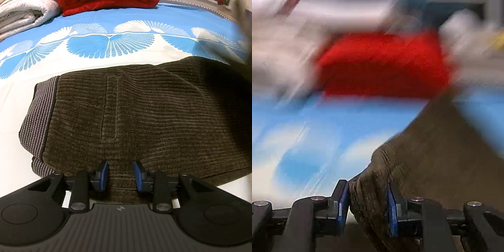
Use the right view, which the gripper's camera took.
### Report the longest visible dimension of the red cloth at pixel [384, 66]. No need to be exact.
531 millimeters.

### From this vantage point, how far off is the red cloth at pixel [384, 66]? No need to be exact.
967 millimeters.

